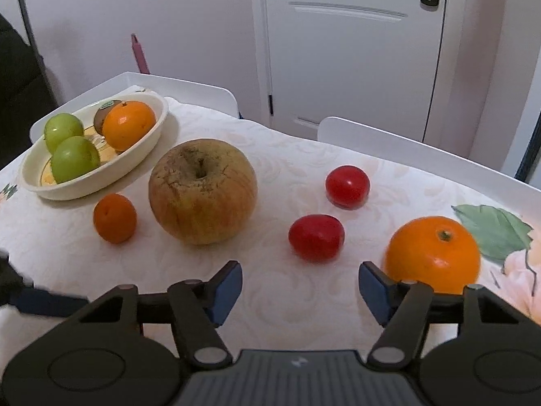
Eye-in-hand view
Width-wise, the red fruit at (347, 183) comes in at 3 cm.
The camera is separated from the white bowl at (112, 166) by 23 cm.
